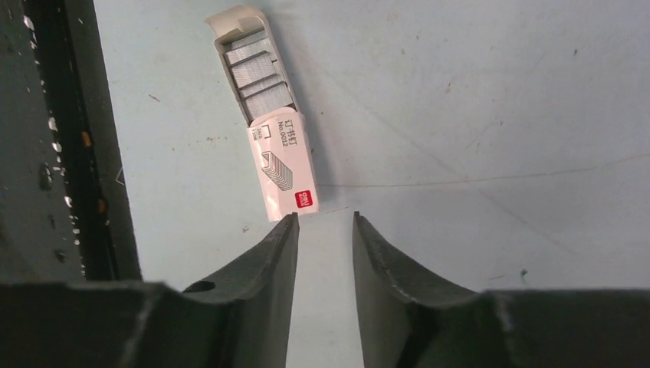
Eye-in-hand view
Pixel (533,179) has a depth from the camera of 0.199m.
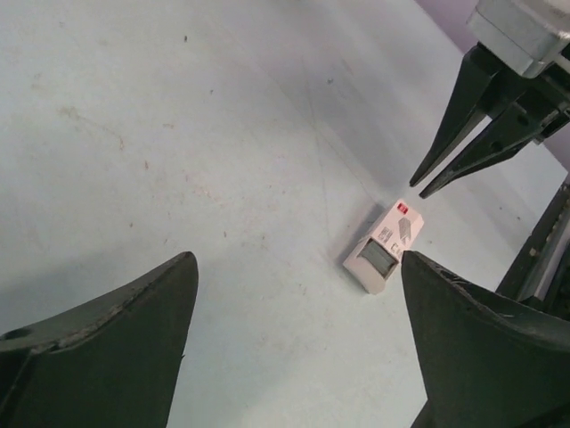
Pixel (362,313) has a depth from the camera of 0.252m.
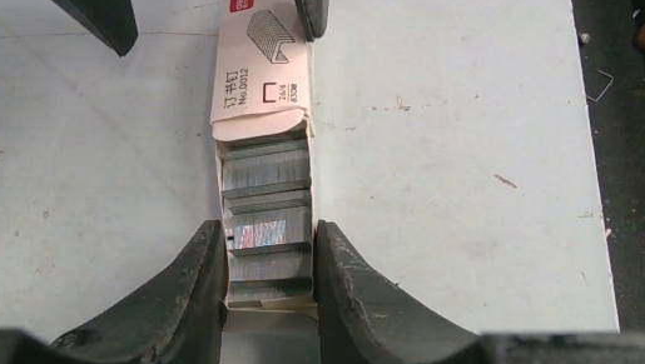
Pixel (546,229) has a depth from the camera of 0.154m.
